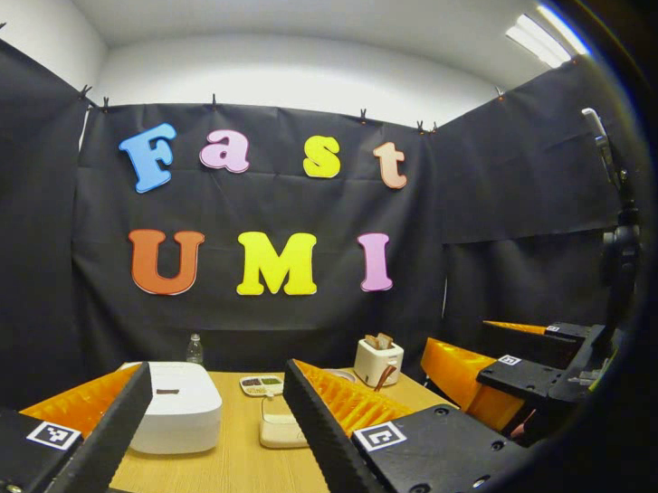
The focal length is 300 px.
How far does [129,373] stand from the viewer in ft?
0.355

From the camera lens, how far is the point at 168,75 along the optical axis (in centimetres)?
139.4

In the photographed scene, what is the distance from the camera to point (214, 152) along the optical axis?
43.84 inches

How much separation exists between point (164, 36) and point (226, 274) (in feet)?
7.201

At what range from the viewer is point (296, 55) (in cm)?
172.2

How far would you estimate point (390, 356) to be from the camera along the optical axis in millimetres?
918

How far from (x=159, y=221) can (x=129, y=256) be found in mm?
210

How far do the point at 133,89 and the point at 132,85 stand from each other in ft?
0.158

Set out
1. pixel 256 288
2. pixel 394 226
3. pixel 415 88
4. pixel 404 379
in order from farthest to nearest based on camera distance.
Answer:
pixel 415 88 > pixel 394 226 > pixel 256 288 > pixel 404 379

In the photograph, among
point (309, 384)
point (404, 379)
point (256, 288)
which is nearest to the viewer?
point (309, 384)

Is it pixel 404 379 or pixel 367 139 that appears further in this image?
pixel 367 139

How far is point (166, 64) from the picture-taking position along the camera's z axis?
1.399 meters

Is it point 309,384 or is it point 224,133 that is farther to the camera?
point 224,133

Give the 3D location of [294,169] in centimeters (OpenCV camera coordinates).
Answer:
(-13.9, -38.3, 123.1)

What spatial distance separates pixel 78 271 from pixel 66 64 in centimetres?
159.8

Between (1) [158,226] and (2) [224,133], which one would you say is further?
(2) [224,133]

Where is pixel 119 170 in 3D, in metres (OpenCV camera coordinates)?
(-0.870, -0.383, 0.957)

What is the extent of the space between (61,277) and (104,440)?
1155mm

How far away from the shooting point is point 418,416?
8.3 centimetres

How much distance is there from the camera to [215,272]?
1.076 meters

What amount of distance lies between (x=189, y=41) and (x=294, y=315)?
227.2cm

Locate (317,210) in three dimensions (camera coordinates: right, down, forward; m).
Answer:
(-0.048, -0.176, 1.246)

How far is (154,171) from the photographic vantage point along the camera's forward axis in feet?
3.314
